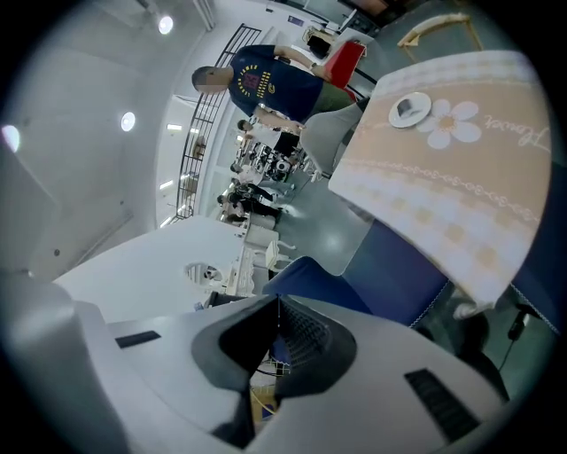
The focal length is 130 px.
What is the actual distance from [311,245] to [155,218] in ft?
21.774

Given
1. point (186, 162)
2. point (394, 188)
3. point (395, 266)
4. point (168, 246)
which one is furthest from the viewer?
point (186, 162)

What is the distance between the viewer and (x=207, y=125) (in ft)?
11.565

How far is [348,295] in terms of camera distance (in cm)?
46.1

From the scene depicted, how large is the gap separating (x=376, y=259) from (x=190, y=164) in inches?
224.22

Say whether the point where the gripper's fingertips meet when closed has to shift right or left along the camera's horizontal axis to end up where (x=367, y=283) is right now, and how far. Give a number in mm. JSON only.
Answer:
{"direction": "right", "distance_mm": 372}

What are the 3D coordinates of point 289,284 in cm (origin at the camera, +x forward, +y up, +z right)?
(44.8, -19.0, 3.6)

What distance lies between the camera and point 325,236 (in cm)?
151.9

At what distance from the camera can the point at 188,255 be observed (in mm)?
2055

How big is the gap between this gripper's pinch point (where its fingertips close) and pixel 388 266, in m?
0.528

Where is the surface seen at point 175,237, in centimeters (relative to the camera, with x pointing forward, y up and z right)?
(224.2, -14.1, -202.3)

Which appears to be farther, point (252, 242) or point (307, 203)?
point (252, 242)

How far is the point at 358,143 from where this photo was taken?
0.422 m

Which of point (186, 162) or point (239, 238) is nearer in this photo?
point (239, 238)

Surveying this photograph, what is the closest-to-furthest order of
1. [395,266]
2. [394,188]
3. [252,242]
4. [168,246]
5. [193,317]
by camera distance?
[193,317]
[394,188]
[395,266]
[168,246]
[252,242]

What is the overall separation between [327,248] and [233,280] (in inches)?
57.19

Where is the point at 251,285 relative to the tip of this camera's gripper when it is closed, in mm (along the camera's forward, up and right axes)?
(1608, -706, -371)

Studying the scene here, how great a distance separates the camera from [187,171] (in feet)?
13.670

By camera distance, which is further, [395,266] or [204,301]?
[204,301]

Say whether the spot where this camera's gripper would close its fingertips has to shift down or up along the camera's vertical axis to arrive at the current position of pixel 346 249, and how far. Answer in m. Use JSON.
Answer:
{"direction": "down", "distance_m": 0.130}

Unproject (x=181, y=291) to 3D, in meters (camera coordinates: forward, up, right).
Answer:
(1.520, -0.853, -1.361)

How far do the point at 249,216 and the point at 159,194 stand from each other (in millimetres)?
4891

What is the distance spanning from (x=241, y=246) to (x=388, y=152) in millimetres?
2804

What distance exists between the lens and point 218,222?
3.219 metres

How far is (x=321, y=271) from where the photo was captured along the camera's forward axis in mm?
515

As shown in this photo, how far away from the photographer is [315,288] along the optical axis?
0.438 meters

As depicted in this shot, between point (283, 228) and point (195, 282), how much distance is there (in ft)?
6.553
